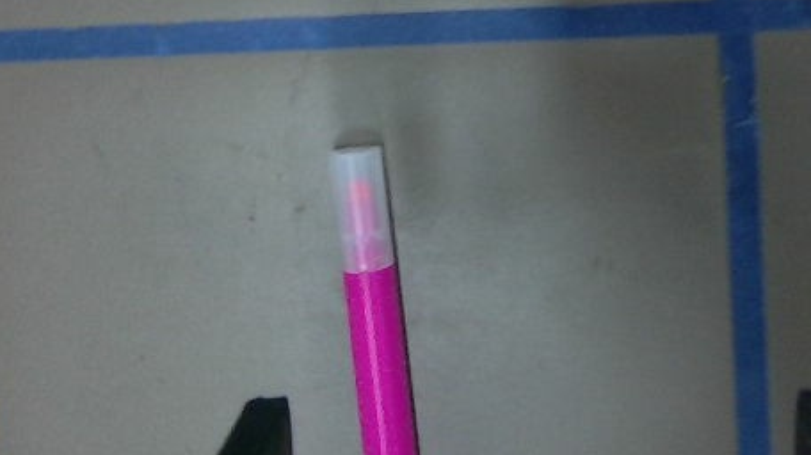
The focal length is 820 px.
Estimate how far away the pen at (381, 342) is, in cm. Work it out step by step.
Real size ≈ 1.6 cm
Edge pixels: (351, 346), (406, 340)
Size in pixels = sqrt((406 - 351)^2 + (346 - 340)^2) = 55 px
Distance from the camera = focal length * real size / size in pixels = 820 * 1.6 / 55 = 23.9 cm
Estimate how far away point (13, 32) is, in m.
0.24
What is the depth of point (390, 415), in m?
0.24
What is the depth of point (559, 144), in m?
0.24
